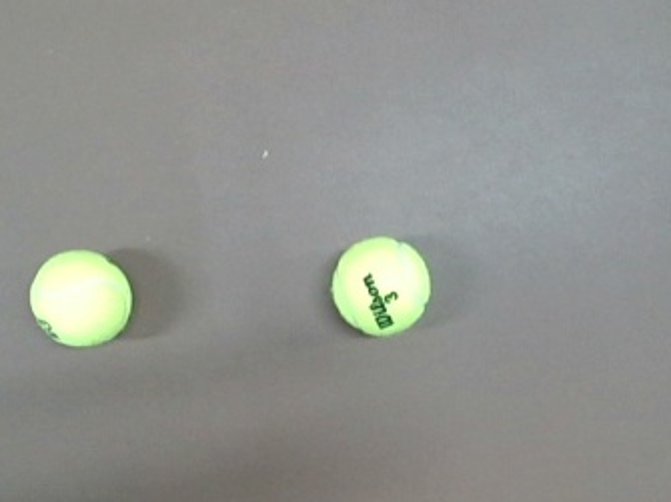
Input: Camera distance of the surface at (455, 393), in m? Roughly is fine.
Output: About 0.58 m.
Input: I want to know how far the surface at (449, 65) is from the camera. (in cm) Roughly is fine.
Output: Roughly 57 cm.
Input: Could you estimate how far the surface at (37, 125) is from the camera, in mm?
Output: I'd say 586 mm.
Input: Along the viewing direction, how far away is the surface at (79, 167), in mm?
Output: Roughly 586 mm.
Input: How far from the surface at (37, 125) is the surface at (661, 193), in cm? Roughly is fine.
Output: approx 46 cm
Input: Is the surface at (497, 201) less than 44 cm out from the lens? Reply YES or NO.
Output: NO
